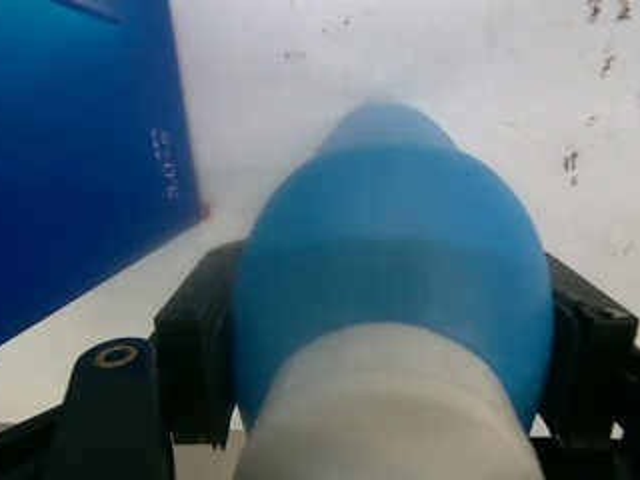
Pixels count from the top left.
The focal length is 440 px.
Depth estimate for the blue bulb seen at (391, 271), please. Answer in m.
0.070 m from the camera.
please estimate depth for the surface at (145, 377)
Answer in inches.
The surface at (145, 377) sits about 2.6 in away.
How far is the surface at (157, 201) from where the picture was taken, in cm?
Maybe 19.3 cm.
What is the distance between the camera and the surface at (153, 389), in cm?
6.3 cm, roughly.
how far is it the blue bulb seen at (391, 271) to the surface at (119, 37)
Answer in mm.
Looks like 158 mm.
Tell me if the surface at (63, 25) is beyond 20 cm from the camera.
nope
